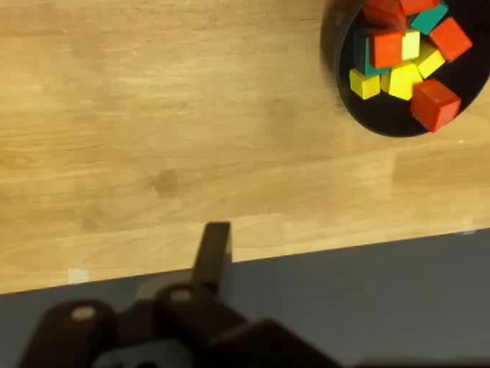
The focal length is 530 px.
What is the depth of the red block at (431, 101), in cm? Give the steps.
Actual size: about 5.2 cm
Opposite edges: (415, 85), (449, 120)
Size in the image = sqrt((449 - 415)^2 + (120 - 85)^2) = 49 px
Depth = focal length * actual size / size in the image = 530 * 5.2 / 49 = 56.2 cm
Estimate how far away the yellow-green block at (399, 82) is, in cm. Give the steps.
Actual size: about 3.9 cm
Opposite edges: (391, 94), (413, 63)
Size in the image = sqrt((413 - 391)^2 + (94 - 63)^2) = 38 px
Depth = focal length * actual size / size in the image = 530 * 3.9 / 38 = 54.4 cm
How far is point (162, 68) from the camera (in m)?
0.530
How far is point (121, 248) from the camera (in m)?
0.632
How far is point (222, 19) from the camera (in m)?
0.517
